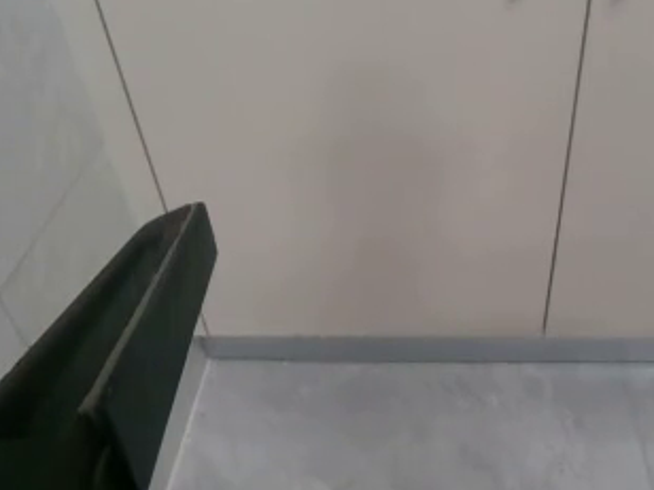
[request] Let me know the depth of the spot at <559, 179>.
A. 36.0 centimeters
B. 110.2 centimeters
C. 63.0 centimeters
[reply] C.
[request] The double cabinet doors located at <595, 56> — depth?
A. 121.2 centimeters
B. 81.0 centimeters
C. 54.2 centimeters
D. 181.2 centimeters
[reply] C.
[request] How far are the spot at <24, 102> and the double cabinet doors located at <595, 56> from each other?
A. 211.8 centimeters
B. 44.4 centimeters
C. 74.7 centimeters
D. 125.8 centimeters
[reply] B.
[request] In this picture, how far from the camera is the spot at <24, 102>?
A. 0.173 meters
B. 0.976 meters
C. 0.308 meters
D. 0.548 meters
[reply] D.
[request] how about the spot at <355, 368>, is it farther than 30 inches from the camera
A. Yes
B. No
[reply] A.
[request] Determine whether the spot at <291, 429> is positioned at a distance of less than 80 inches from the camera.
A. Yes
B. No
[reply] A.
